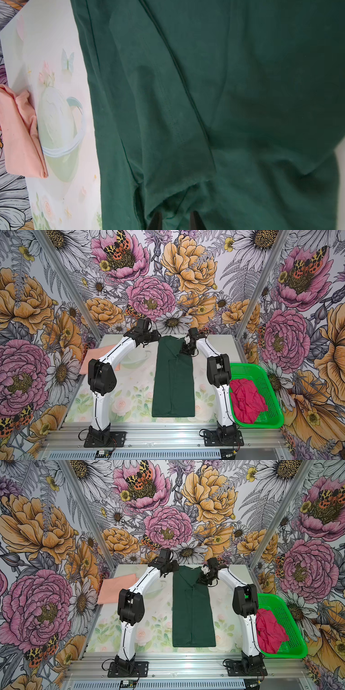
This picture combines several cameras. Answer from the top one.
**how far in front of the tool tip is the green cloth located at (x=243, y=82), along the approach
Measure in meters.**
Roughly 0.056 m ahead of the tips.

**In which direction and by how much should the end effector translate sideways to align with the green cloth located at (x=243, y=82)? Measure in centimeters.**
Probably 5.1 cm right.

